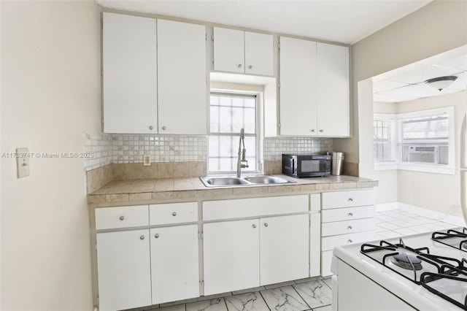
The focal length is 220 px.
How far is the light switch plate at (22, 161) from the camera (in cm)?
86.8
